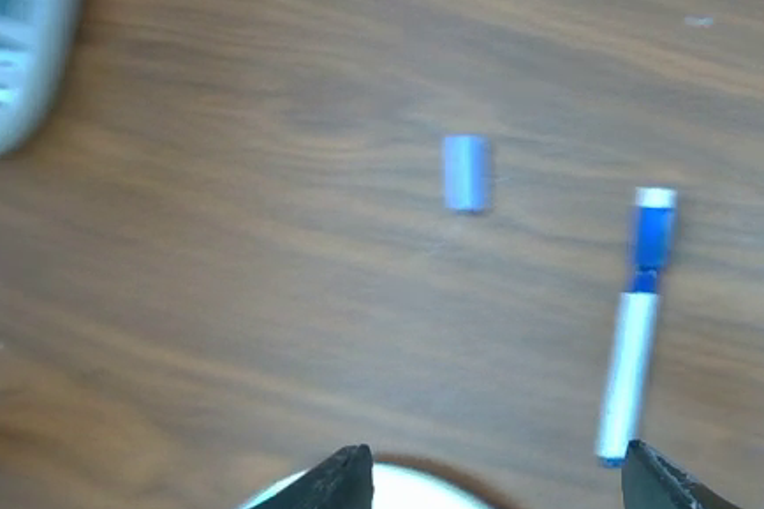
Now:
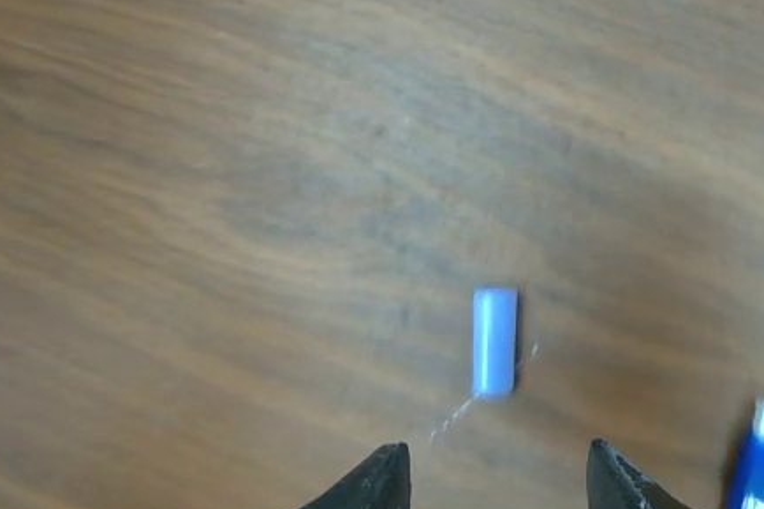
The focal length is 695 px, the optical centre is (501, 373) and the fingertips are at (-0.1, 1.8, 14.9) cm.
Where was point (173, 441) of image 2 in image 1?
[249, 289]
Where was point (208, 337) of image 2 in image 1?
[273, 208]
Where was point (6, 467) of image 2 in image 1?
[133, 330]
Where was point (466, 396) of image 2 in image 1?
[451, 221]
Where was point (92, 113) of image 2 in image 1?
[199, 65]
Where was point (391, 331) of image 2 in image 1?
[400, 184]
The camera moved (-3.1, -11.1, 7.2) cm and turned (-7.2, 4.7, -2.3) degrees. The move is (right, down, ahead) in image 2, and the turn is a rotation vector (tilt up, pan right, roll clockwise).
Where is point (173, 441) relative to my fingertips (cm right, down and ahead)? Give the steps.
In image 1: (249, 289)
Lens distortion: small
Without the rotation = (249, 289) rotated by (7.2, -4.7, 2.3) degrees = (181, 182)
Disparity in y = 182 - 441 = -259 px
Pixels from centre = 182 - 373 = -191 px
Depth = (focal length * move down - pixels from centre * move ahead) / disparity = (695 * (-11.1) - (-191) * 7.2) / (-259) = (-7714.5 - (-1375.2)) / (-259) = -6339.3 / (-259) = 24.5 cm
Right of the camera = (x - centre x) * depth / focal length = (173 - 501) * 24.5 / 695 = -11.6 cm
Down from the camera = (y - centre y) * depth / focal length = (441 - 373) * 24.5 / 695 = 2.4 cm
From the fingertips = (right, down, depth) - fingertips = (-11.6, 2.4, 24.5) - (-0.1, 1.8, 14.9) = (-11.5, 0.6, 9.6) cm
Between the fingers? no
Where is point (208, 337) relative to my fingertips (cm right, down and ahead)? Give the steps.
In image 1: (273, 208)
Lens distortion: small
Without the rotation = (273, 208) rotated by (7.2, -4.7, 2.3) degrees = (206, 94)
Disparity in y = 94 - 337 = -243 px
Pixels from centre = 94 - 373 = -279 px
Depth = (focal length * move down - pixels from centre * move ahead) / disparity = (695 * (-11.1) - (-279) * 7.2) / (-243) = (-7714.5 - (-2008.8)) / (-243) = -5705.7 / (-243) = 23.5 cm
Right of the camera = (x - centre x) * depth / focal length = (208 - 501) * 23.5 / 695 = -9.9 cm
Down from the camera = (y - centre y) * depth / focal length = (337 - 373) * 23.5 / 695 = -1.2 cm
From the fingertips = (right, down, depth) - fingertips = (-9.9, -1.2, 23.5) - (-0.1, 1.8, 14.9) = (-9.8, -3.0, 8.6) cm
Between the fingers? no
